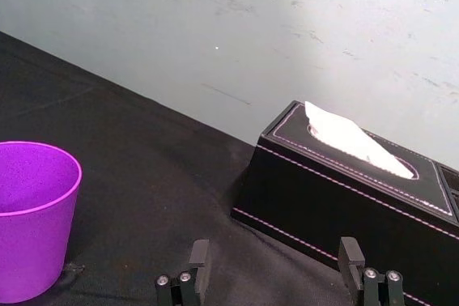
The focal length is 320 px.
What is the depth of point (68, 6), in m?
0.768
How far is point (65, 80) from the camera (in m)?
0.444
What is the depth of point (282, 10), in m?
0.609
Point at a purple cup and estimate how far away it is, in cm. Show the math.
Position in the image: (36, 176)
Opposite edges: (37, 143), (37, 295)
Span in pixels = 295 - 143 = 152 px
Real span ≈ 9.3 cm
Distance from the camera = focal length × real span / span in pixels = 320 × 9.3 / 152 = 19.6 cm
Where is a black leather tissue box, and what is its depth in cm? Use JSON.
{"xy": [435, 227], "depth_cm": 24.5}
